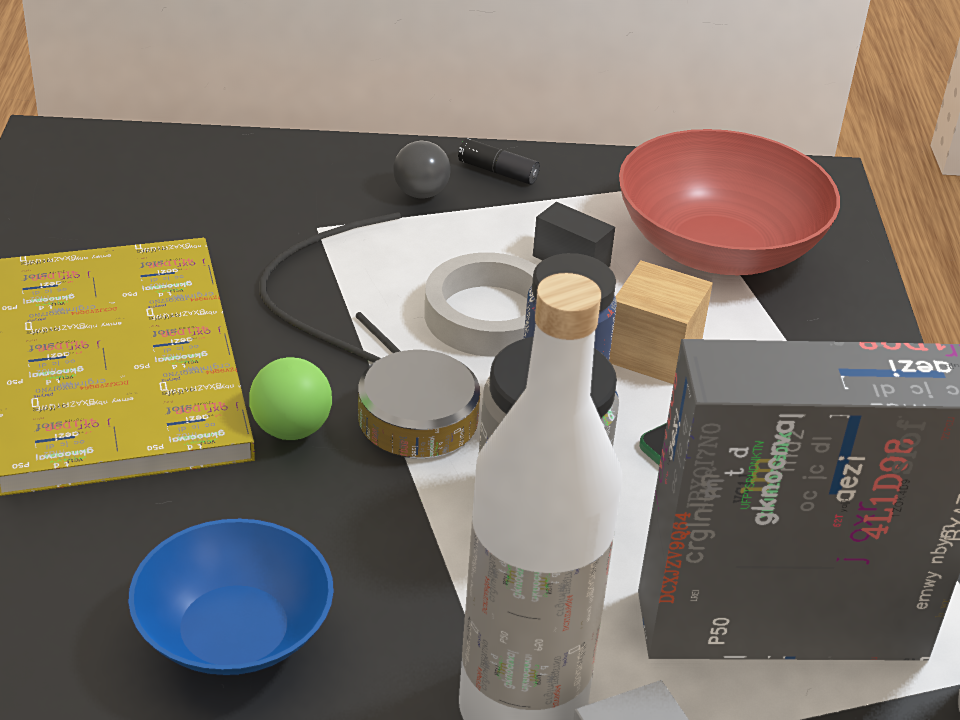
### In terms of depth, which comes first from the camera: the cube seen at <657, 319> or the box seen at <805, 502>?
the box

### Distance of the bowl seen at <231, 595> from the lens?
984 mm

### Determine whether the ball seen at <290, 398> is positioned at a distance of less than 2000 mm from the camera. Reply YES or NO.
YES

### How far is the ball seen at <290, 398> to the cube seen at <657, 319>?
273 mm

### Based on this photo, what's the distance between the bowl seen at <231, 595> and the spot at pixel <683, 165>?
585 mm

